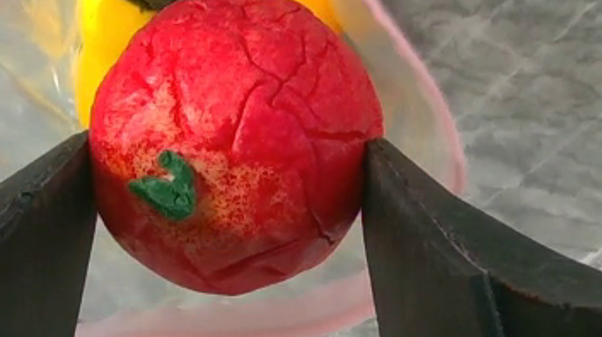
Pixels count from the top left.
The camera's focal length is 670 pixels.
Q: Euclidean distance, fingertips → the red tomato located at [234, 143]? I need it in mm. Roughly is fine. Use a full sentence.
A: From the fingertips, the distance to the red tomato located at [234, 143] comes to 26 millimeters.
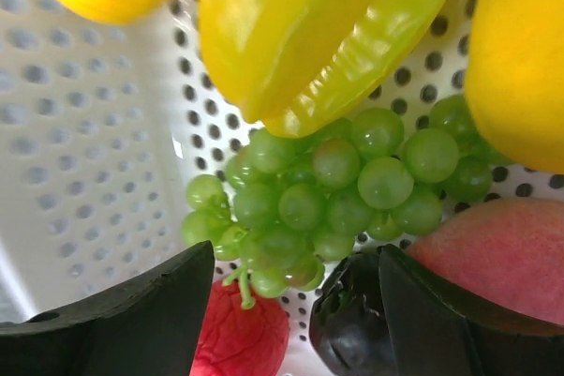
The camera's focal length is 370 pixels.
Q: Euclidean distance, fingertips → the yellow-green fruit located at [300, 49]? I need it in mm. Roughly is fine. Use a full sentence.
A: From the fingertips, the distance to the yellow-green fruit located at [300, 49] comes to 78 millimeters.
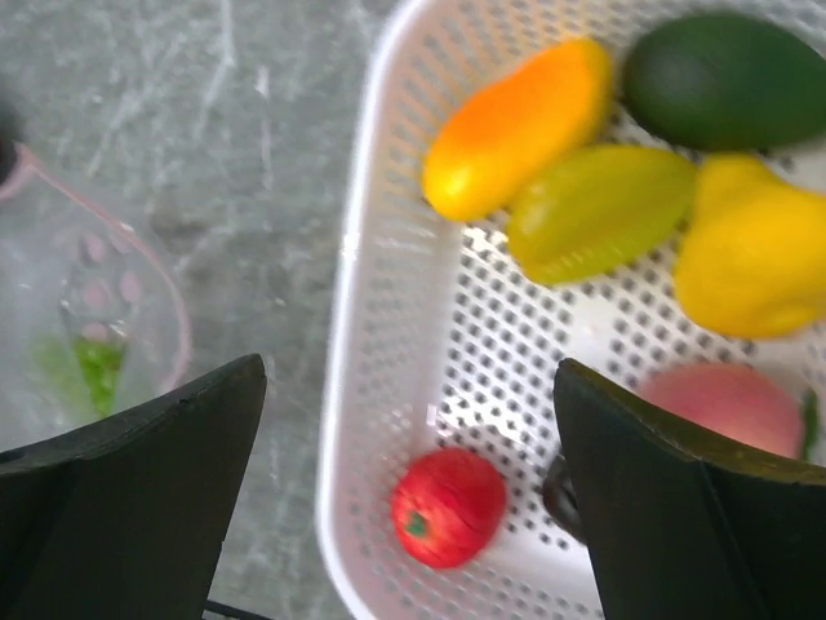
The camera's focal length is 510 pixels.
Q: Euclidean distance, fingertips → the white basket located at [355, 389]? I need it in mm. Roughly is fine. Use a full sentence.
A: From the fingertips, the distance to the white basket located at [355, 389] comes to 130 millimeters.
